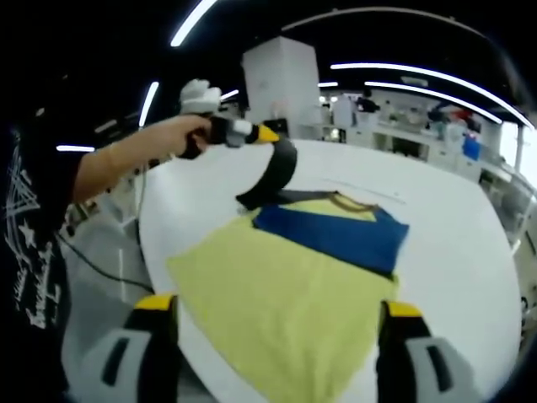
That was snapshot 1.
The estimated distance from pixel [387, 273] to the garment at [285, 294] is 163 mm.
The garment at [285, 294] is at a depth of 224 mm.
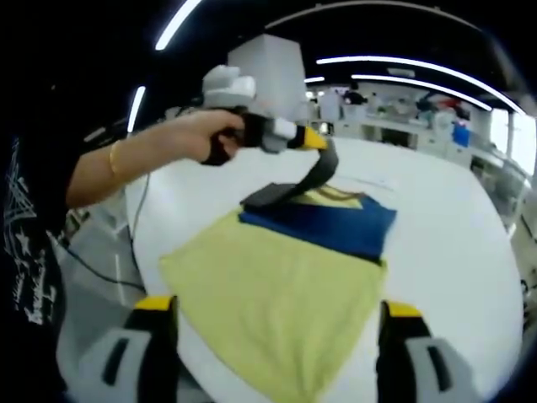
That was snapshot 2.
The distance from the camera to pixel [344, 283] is 207 mm.
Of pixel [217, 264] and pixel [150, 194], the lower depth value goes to pixel [217, 264].
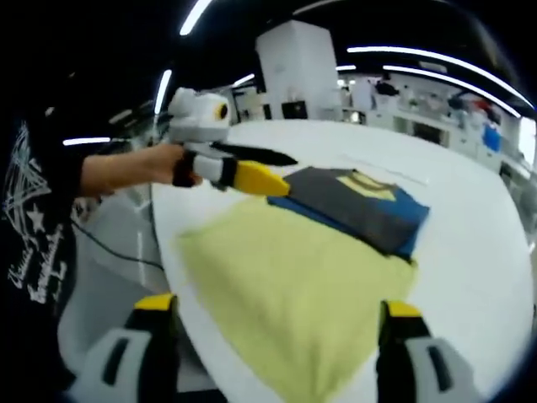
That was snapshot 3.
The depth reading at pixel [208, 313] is 188 mm.
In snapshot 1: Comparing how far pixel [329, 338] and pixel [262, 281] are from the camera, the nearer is pixel [329, 338].
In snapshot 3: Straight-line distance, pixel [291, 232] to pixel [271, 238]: 34 mm.
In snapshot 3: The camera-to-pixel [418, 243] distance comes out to 202 mm.
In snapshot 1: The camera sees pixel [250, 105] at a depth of 3076 mm.
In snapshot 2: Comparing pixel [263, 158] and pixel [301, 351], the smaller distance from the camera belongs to pixel [301, 351].
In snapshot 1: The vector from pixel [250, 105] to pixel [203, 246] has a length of 3371 mm.
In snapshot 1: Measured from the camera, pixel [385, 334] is 58 mm away.
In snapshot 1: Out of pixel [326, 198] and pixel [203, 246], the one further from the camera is pixel [326, 198].
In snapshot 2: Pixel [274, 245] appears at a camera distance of 301 mm.
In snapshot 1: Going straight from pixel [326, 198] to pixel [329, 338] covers 342 mm.
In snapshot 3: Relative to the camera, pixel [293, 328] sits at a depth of 156 mm.
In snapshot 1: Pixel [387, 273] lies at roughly 211 mm from the camera.
